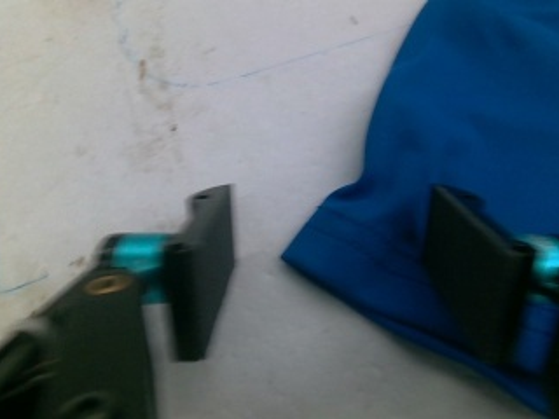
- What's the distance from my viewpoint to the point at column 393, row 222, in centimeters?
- 10.2 centimeters.
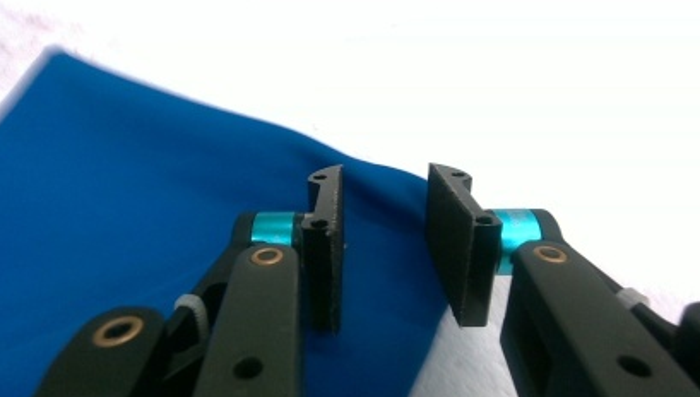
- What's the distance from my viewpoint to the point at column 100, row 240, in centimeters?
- 11.8 centimeters.
